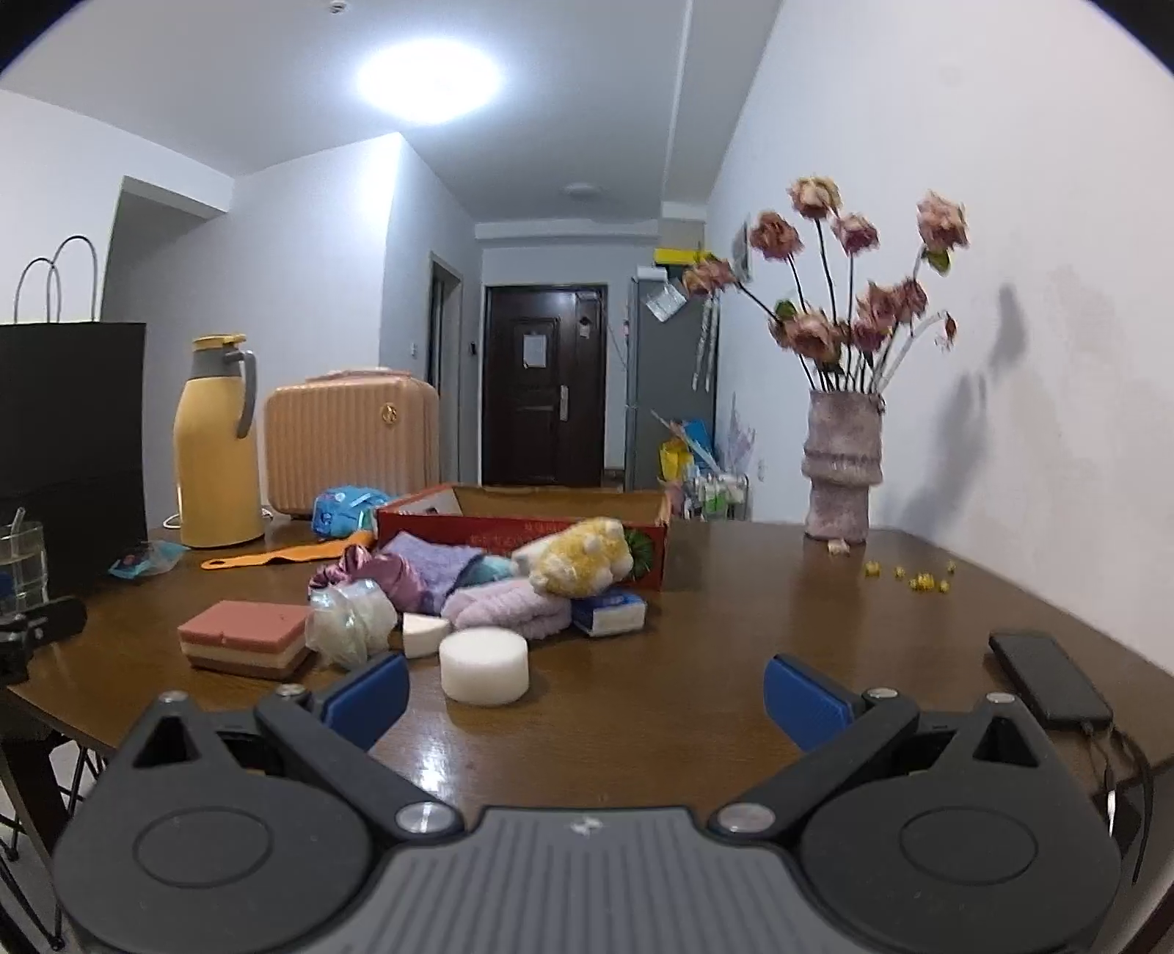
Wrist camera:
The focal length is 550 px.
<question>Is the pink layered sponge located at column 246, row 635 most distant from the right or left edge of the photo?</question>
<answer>Right.</answer>
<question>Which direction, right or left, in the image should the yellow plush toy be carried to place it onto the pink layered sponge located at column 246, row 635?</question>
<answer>Left.</answer>
